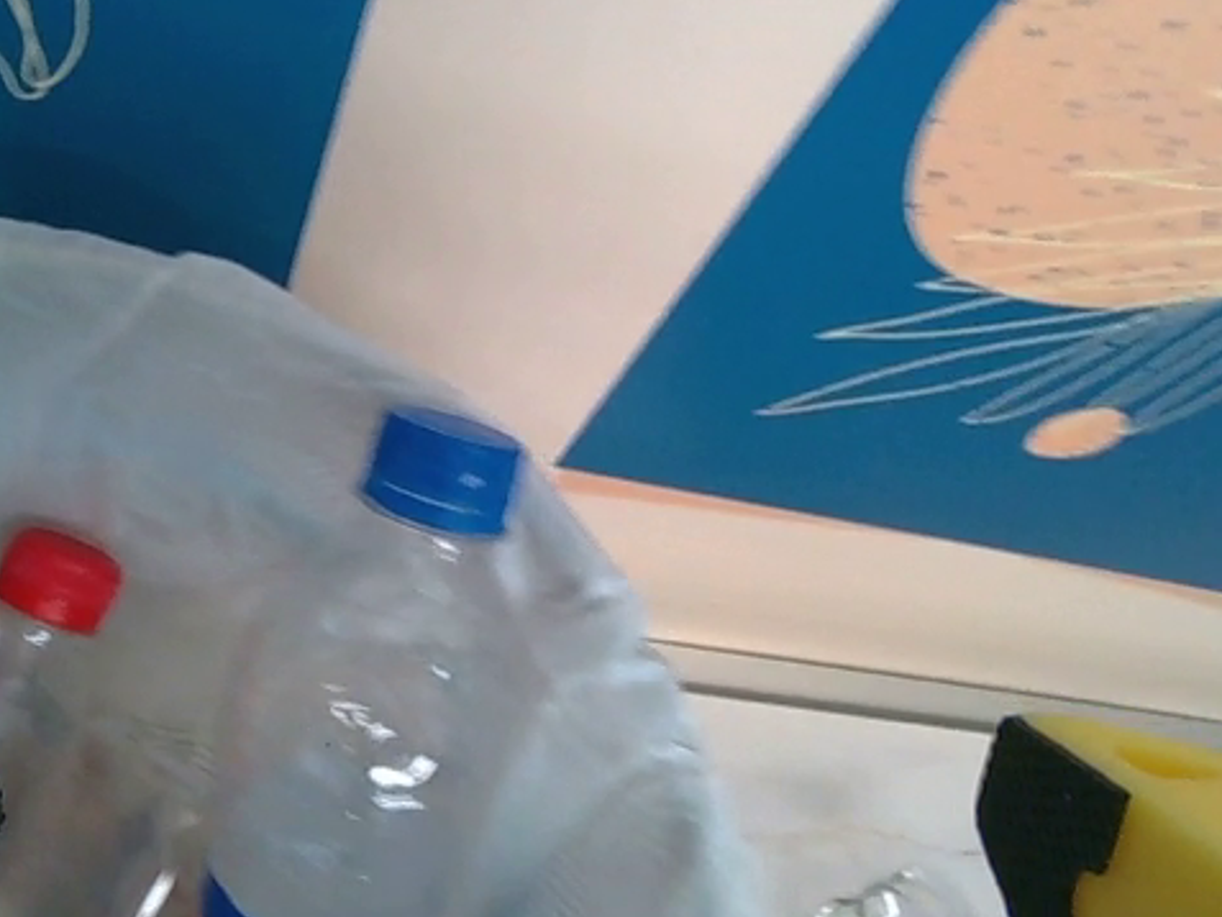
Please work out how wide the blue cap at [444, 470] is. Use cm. 2.7 centimetres
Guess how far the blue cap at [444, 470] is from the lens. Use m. I'd estimate 0.191 metres.
